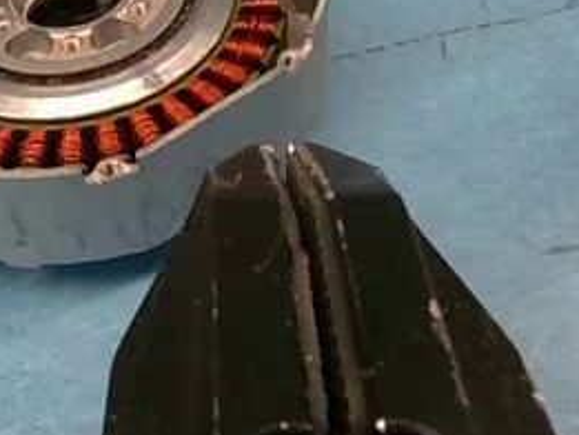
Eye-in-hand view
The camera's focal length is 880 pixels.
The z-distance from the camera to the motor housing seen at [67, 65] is 15 cm.
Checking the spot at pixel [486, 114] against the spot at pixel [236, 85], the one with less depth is the spot at pixel [236, 85].
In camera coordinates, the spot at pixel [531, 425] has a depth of 7 cm.
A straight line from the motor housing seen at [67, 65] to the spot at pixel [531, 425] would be 11 cm long.
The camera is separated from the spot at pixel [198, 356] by 7 cm.
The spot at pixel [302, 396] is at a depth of 7 cm.
